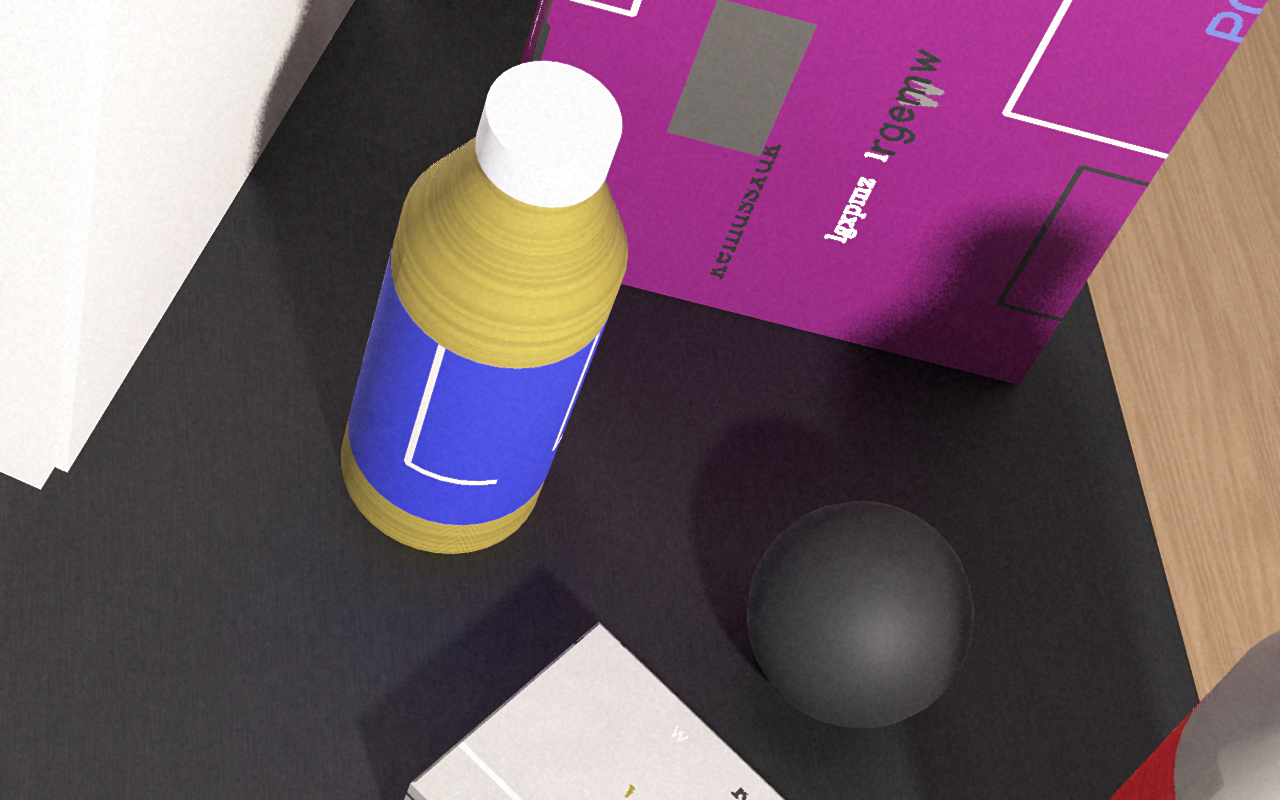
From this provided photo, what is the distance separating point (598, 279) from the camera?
0.58 m

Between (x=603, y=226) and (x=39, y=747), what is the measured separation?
18.2 centimetres

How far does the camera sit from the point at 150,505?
0.65 metres

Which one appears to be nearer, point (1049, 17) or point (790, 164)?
point (1049, 17)

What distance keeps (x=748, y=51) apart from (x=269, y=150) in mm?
154

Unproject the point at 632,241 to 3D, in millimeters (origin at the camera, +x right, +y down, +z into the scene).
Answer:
(-2, -43, 699)

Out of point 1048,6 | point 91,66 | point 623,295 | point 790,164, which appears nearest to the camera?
point 91,66

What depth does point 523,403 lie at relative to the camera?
0.60m

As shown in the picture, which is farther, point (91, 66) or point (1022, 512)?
point (1022, 512)

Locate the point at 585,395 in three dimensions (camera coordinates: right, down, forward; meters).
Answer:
(-0.015, -0.001, 0.693)

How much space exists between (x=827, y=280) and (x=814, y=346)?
2.6 centimetres

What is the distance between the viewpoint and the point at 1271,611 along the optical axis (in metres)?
1.67

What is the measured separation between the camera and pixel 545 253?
1.850 feet

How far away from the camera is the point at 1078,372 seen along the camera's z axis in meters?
0.74

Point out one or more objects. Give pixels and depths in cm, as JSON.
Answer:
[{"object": "bottle", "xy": [489, 316], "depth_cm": 57.1}]

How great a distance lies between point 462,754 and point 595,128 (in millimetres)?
150

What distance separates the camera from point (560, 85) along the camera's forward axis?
55.7 cm

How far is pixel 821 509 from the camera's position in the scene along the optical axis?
2.099 ft
